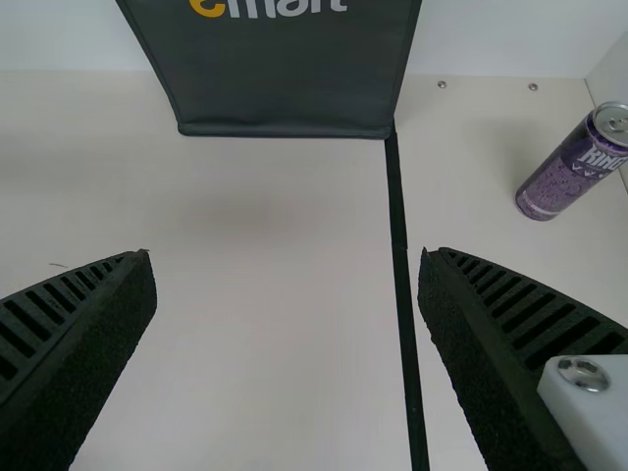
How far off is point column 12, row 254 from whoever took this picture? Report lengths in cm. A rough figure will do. 46 centimeters
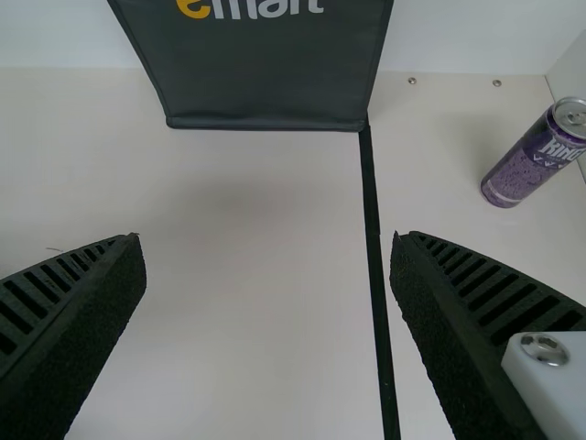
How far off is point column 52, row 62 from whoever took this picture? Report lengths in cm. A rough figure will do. 58 centimeters
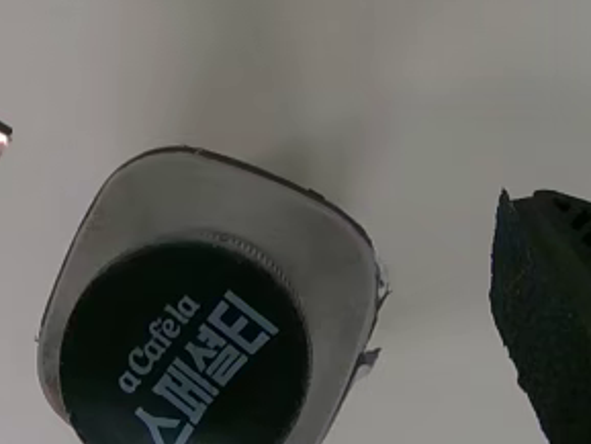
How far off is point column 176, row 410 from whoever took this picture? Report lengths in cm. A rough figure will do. 12 centimeters
